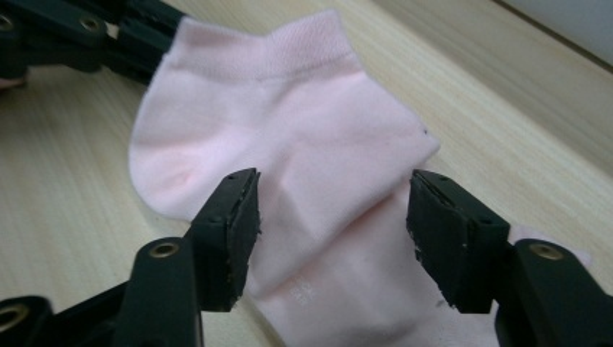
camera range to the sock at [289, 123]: 0.103 metres.
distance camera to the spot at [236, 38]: 0.101 metres.
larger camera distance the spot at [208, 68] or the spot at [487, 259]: The spot at [208, 68].
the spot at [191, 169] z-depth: 0.105 metres.
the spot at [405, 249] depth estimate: 0.108 metres.
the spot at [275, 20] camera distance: 0.162 metres.
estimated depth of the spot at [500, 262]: 0.064 metres.
